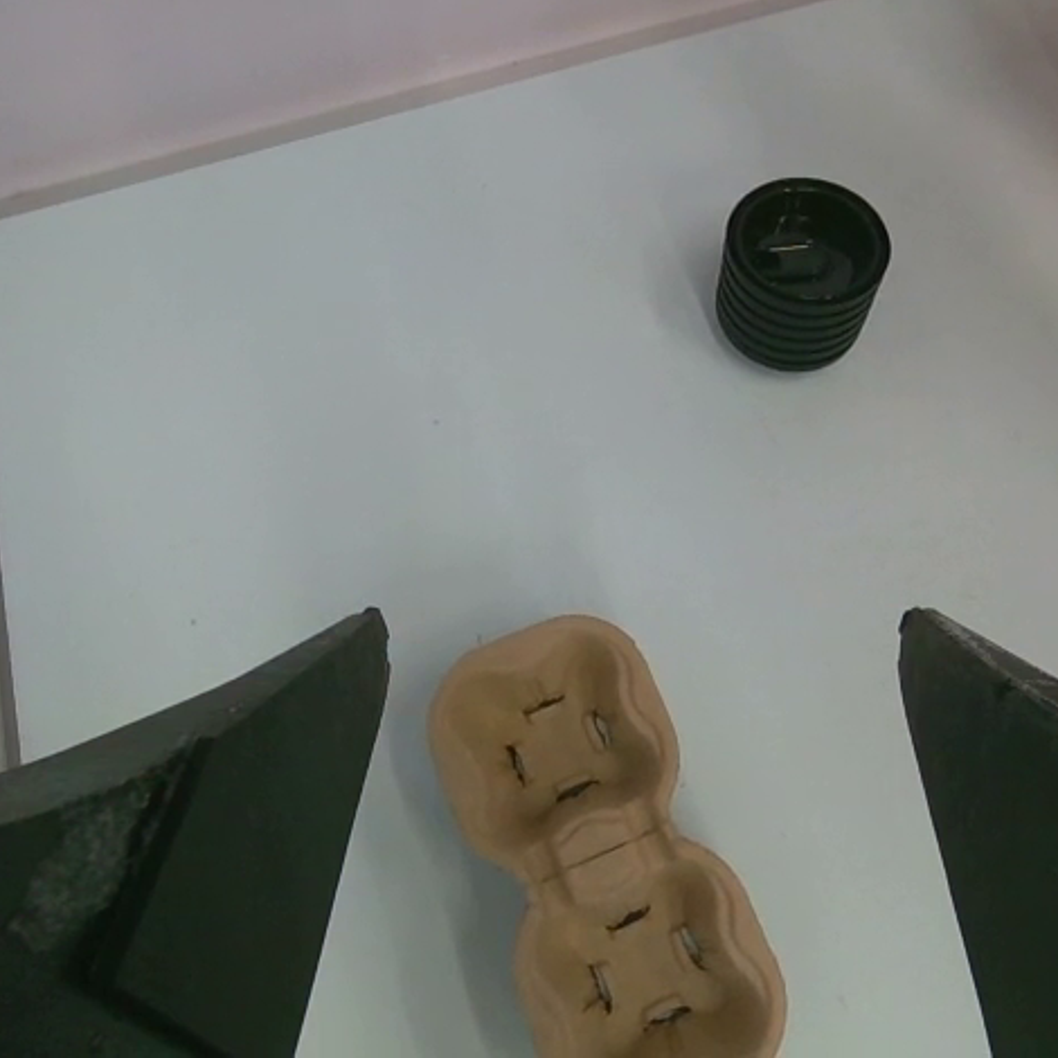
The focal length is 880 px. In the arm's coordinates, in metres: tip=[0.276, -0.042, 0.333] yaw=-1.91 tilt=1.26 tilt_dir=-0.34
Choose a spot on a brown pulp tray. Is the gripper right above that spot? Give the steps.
Brown pulp tray: pixel (644, 955)
Spot straight below the gripper: (652, 783)
Error right in the image: about -0.005 m
Error up in the image: about -0.073 m
Image right, in the arm's axes = (cos(yaw), sin(yaw)) = (cos(-1.91), sin(-1.91)) = (-0.333, -0.943)
Image up, in the arm's axes = (-sin(yaw), cos(yaw)) = (0.943, -0.333)
Move = error right * image right + error up * image up = -0.005 * (-0.333, -0.943) + (-0.073) * (0.943, -0.333) = (-0.067, 0.029) m
New position = tip + move = (0.276, -0.042) + (-0.067, 0.029) = (0.209, -0.013) m
Distance to move = sqrt((-0.067)^2 + 0.029^2) = 0.073 m
Lined up (within 0.02 m)? 0.073 >= 0.02, so no
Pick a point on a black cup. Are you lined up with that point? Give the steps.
Black cup: pixel (809, 248)
Spot straight below the gripper: (652, 783)
Error right in the image: about 0.093 m
Error up in the image: about 0.292 m
Image right, in the arm's axes = (cos(yaw), sin(yaw)) = (cos(-1.91), sin(-1.91)) = (-0.333, -0.943)
Image up, in the arm's axes = (-sin(yaw), cos(yaw)) = (0.943, -0.333)
Move = error right * image right + error up * image up = 0.093 * (-0.333, -0.943) + 0.292 * (0.943, -0.333) = (0.244, -0.185) m
New position = tip + move = (0.276, -0.042) + (0.244, -0.185) = (0.520, -0.227) m
Distance to move = sqrt(0.244^2 + (-0.185)^2) = 0.306 m
Lined up (within 0.02 m)? 0.306 >= 0.02, so no
